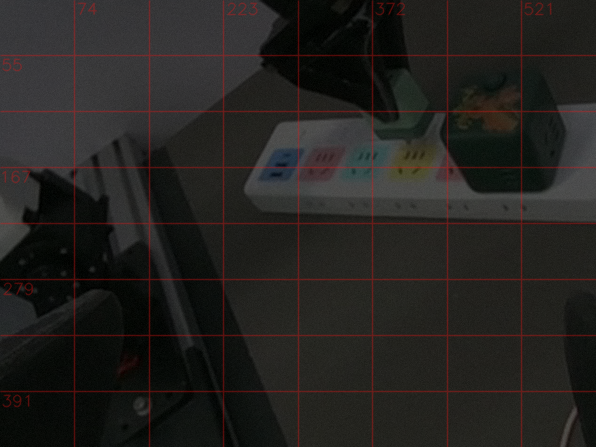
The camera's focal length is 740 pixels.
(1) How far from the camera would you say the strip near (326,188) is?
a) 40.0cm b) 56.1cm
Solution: b
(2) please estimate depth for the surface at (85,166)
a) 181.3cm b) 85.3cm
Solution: b
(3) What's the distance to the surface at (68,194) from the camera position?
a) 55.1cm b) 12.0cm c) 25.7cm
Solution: a
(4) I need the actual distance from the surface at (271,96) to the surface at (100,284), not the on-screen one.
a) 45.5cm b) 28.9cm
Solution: b
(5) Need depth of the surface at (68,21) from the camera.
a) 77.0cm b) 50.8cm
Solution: a
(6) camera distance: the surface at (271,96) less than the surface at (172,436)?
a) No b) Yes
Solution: a
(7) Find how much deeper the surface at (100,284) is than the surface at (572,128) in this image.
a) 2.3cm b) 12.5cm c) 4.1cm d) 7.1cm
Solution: d
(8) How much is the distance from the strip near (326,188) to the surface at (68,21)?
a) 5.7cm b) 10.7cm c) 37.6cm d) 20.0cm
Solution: c
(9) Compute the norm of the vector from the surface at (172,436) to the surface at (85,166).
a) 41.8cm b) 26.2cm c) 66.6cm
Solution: a
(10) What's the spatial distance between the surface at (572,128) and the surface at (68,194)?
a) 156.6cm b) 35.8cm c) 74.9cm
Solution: b
